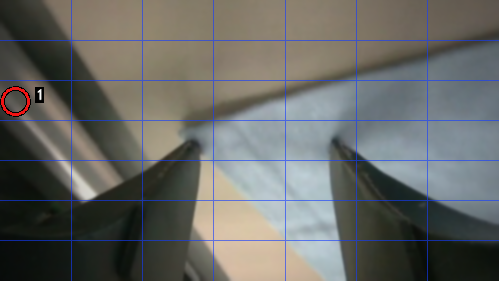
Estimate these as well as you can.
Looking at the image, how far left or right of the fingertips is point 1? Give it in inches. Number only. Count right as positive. -3.9
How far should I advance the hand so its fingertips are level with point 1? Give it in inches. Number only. 0.5
